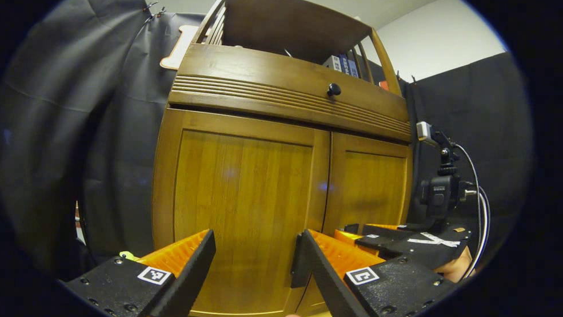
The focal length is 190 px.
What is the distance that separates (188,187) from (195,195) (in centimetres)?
1.5

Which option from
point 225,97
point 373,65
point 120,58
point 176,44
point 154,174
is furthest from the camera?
point 373,65

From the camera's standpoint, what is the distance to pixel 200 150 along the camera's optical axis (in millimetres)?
235

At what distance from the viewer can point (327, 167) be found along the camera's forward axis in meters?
0.306

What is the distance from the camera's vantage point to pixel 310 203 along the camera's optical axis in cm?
28.8

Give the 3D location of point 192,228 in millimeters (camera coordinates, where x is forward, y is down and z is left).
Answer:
(222, 116, 123)

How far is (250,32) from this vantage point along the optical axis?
58.5 cm

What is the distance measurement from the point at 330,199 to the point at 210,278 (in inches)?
10.08

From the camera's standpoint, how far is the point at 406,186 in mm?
379

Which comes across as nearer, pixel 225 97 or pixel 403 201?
pixel 225 97

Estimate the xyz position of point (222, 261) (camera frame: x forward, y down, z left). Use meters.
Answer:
(0.233, 0.184, 0.086)

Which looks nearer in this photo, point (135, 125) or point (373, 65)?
point (135, 125)

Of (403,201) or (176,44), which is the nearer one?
(403,201)

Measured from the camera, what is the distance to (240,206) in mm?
251

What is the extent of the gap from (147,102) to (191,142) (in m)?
0.523

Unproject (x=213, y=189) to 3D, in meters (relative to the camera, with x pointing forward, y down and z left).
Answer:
(0.238, 0.050, 0.093)

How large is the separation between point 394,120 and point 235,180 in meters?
0.390

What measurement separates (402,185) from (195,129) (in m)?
0.466

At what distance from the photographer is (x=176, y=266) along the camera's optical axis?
0.076 m

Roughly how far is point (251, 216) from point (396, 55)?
6.529ft

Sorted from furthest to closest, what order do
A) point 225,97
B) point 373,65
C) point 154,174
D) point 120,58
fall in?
point 373,65 > point 120,58 > point 225,97 > point 154,174

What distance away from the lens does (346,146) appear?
325mm

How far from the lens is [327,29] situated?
1.802 ft
